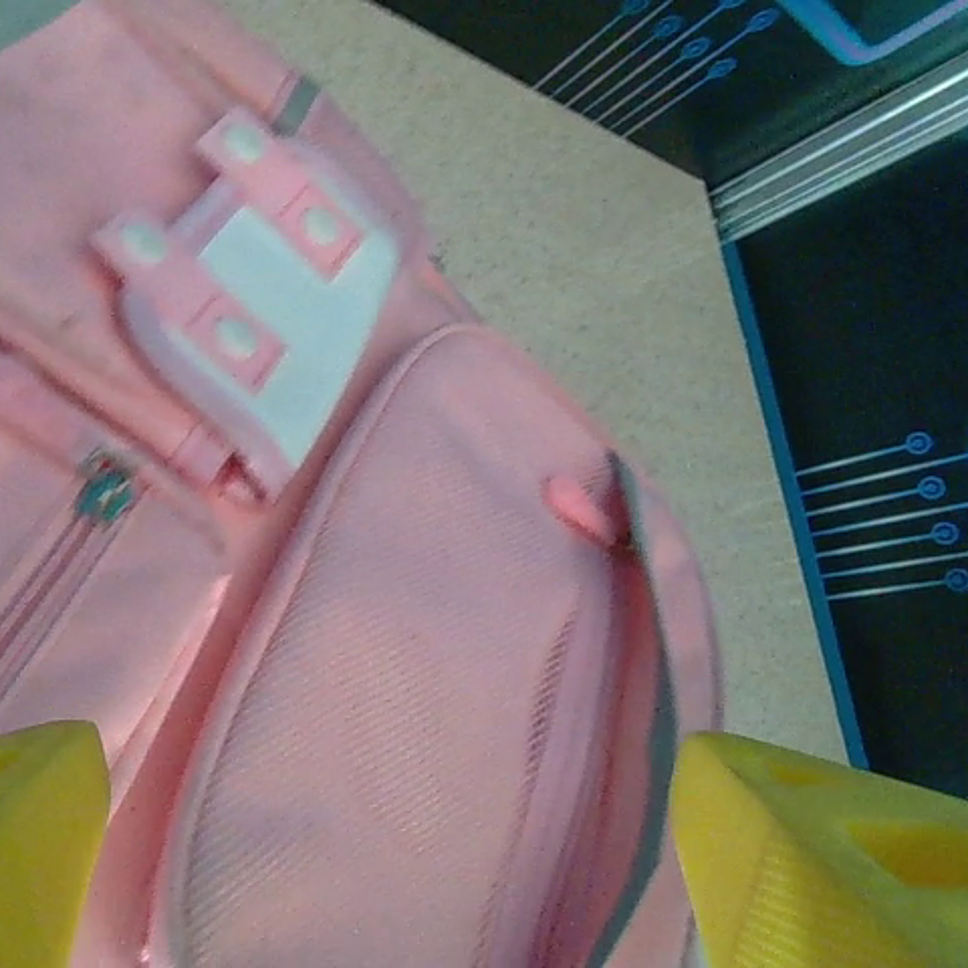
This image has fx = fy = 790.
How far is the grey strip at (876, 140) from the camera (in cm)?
64.0
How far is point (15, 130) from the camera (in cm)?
20.0
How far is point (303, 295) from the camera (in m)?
0.230
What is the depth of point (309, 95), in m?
0.312
